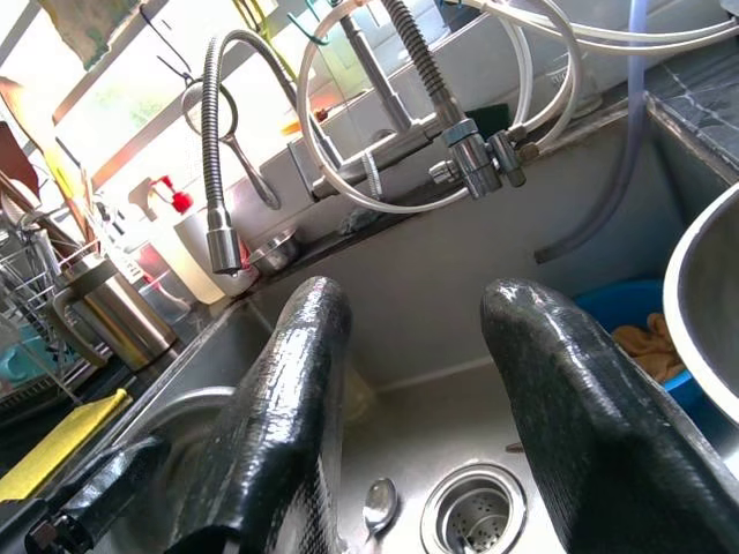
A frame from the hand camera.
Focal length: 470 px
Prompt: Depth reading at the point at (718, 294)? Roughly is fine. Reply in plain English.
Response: Along the camera's viewing axis, the point at (718, 294) is 15cm out.

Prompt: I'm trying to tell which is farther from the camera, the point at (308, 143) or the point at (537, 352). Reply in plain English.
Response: Checking the point at (308, 143) against the point at (537, 352), the farther from the camera turns out to be the point at (308, 143).

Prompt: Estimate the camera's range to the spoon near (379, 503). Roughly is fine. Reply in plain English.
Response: Relative to the camera, the spoon near (379, 503) sits at a depth of 49cm.

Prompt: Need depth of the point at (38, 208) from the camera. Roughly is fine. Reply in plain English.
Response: The camera depth at the point at (38, 208) is 66cm.

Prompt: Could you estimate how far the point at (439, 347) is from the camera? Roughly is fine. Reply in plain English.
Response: The z-distance from the camera to the point at (439, 347) is 60cm.

